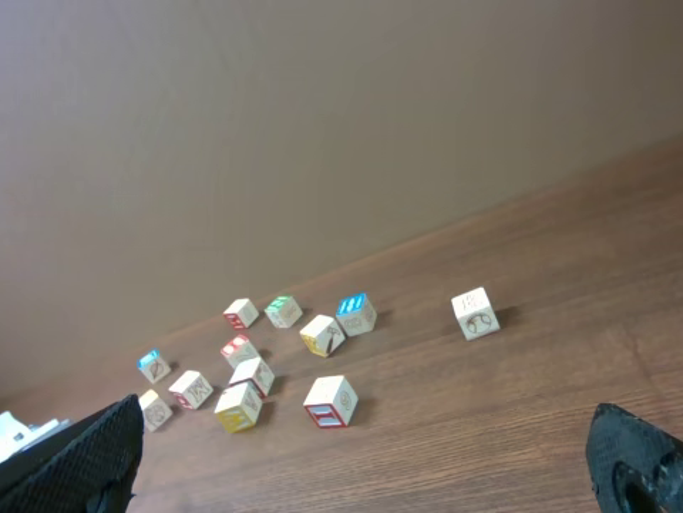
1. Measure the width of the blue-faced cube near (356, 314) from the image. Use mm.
roughly 35mm
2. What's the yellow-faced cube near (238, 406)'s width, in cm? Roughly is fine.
4cm or so.
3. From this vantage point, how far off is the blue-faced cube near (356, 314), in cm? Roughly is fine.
It's about 47cm away.
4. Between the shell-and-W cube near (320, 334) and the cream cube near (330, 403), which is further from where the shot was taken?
It's the shell-and-W cube.
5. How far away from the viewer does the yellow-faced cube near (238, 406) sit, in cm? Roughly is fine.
Looks like 42cm.
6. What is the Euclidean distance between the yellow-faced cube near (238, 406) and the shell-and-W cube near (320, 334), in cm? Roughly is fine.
I'd say 10cm.
